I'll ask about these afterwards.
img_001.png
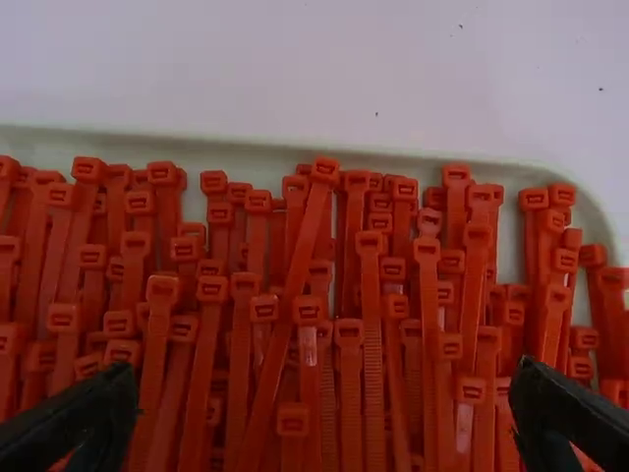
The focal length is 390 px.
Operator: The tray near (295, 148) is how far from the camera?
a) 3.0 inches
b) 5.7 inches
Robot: b)
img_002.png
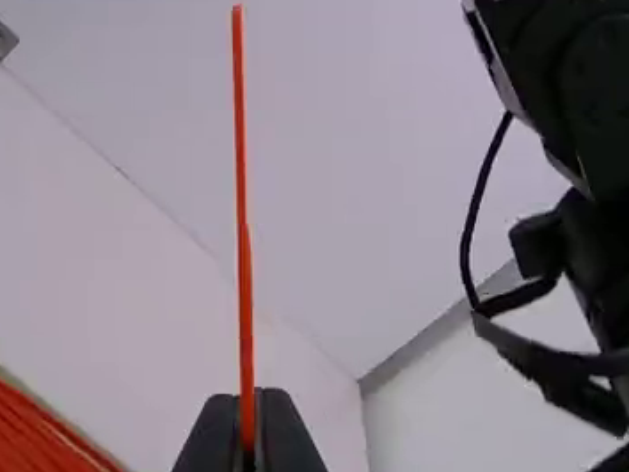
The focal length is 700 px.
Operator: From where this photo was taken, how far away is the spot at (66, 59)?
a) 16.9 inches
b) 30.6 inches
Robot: b)
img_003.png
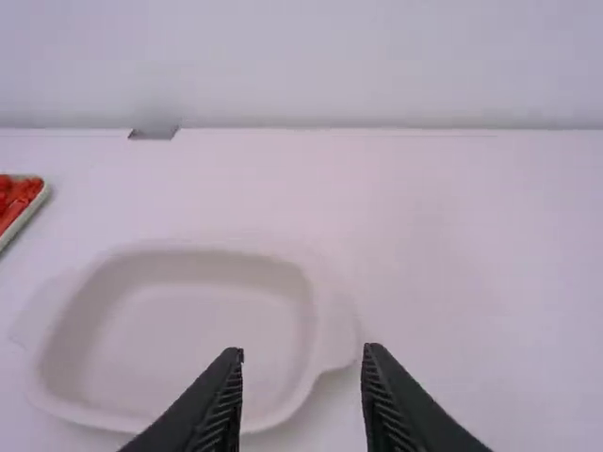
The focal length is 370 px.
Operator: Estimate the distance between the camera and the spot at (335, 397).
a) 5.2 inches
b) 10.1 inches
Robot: b)
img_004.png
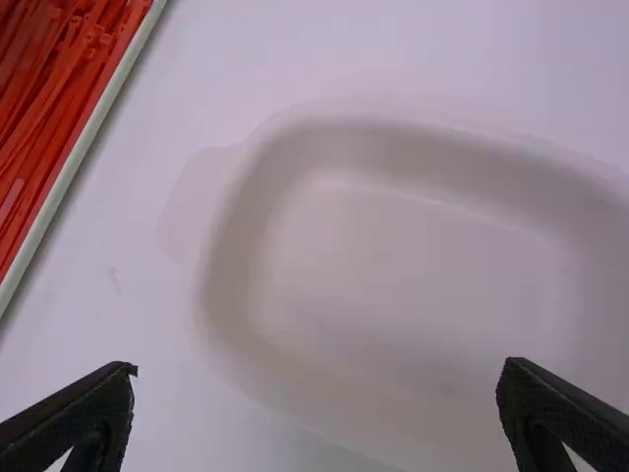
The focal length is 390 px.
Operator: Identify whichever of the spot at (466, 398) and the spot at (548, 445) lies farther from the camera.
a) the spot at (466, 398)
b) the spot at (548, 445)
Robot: a)
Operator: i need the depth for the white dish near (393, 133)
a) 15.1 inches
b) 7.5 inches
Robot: b)
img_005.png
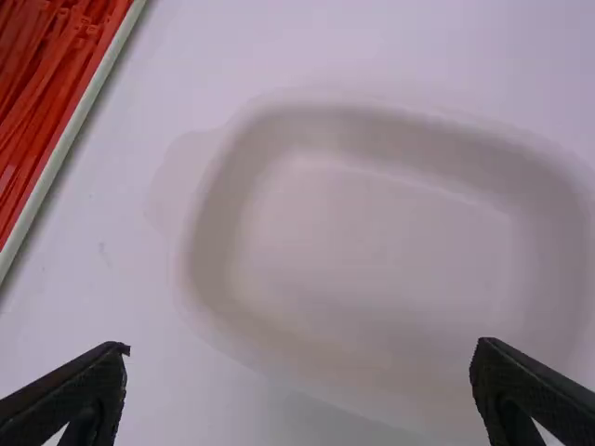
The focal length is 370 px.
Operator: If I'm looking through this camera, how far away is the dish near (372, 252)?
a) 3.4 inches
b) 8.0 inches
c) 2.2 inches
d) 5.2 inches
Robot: b)
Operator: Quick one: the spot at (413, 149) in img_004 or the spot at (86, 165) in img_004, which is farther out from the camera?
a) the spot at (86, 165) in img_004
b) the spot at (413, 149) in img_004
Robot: a)
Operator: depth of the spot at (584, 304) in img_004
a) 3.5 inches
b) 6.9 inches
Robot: b)
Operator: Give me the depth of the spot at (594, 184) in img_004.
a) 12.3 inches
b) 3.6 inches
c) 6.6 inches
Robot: c)
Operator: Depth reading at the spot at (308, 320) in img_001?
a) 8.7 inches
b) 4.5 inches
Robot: b)
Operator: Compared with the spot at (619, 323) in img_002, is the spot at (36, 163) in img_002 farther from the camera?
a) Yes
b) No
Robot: a)
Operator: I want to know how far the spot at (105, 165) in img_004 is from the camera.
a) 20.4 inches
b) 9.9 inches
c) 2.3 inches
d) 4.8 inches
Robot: b)
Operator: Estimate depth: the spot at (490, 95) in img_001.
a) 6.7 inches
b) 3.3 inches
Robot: a)
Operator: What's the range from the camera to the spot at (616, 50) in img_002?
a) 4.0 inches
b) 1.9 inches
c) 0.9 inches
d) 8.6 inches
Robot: d)
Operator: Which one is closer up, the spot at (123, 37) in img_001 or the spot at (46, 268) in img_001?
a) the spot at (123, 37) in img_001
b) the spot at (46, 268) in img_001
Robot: b)
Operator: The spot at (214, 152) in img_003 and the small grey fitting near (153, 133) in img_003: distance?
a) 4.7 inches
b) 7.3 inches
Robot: a)
